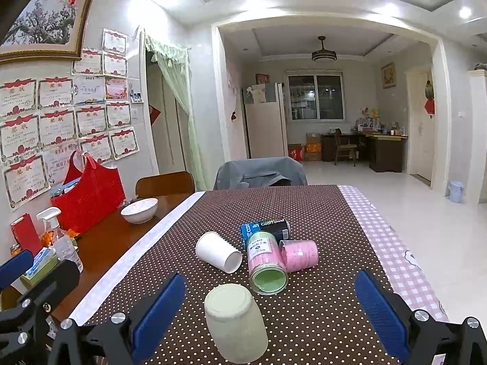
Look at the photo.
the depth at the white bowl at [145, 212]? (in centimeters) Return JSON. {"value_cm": 70.1}
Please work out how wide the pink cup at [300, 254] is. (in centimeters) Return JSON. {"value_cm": 7.2}
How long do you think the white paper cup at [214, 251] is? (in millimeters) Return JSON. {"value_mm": 105}
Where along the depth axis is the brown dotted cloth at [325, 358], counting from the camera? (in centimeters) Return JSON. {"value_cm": 23.7}
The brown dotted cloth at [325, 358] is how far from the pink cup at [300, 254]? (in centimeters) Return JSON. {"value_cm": 20.3}
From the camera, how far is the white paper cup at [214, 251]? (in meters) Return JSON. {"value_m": 0.427}
